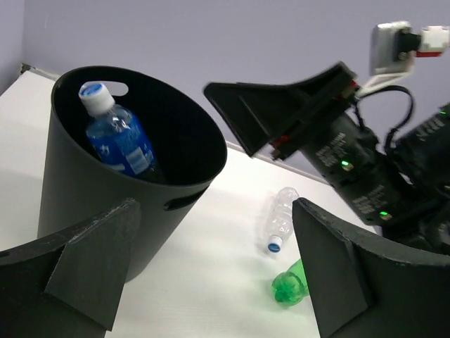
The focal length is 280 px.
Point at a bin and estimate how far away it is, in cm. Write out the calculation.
Pixel: (84, 190)
Opposite edges: (48, 134), (192, 205)
Apparent span = sqrt((192 - 48)^2 + (205 - 134)^2) = 161 px
Real span ≈ 15.6 cm
Distance from the camera = focal length * real span / apparent span = 280 * 15.6 / 161 = 27.1 cm
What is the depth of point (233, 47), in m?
0.679
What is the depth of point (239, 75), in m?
0.732
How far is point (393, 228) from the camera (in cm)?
25.5
